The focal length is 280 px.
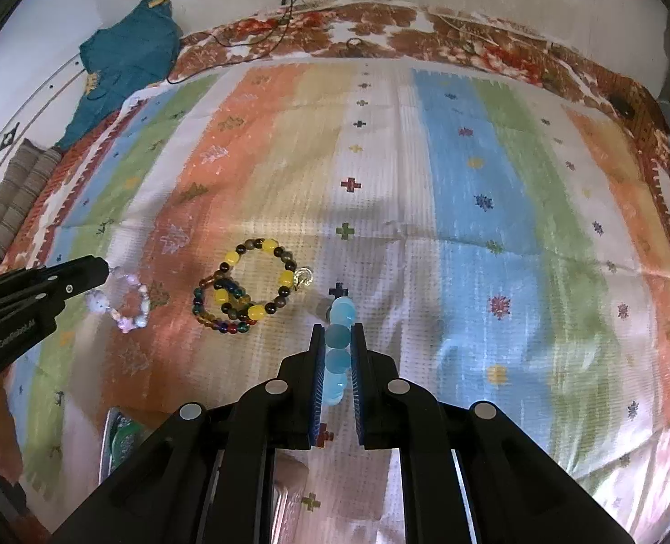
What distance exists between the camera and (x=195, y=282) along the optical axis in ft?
0.81

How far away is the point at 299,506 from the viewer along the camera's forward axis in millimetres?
152

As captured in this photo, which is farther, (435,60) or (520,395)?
(435,60)

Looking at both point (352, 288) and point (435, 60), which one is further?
point (435, 60)

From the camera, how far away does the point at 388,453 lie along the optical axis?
166 mm

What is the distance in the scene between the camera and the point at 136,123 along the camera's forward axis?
42.5 cm

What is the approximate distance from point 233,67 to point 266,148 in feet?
1.16

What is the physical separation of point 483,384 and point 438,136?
288 millimetres

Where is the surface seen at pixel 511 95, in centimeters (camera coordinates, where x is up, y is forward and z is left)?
(33.0, 36.5, -32.9)

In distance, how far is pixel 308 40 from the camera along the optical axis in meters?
0.48

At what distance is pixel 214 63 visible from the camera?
1.645 feet

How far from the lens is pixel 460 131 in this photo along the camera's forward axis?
311 millimetres

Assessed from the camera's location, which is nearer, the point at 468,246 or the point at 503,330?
the point at 503,330

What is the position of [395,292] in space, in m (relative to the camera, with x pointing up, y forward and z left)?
(-0.016, 0.222, -0.049)

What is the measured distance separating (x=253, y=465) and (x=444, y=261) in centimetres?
21.8

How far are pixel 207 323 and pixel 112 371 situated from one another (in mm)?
129

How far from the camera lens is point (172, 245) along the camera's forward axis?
0.27 meters

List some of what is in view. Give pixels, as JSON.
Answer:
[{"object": "light blue bracelet", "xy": [336, 357]}, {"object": "pale lilac bracelet", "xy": [122, 304]}]
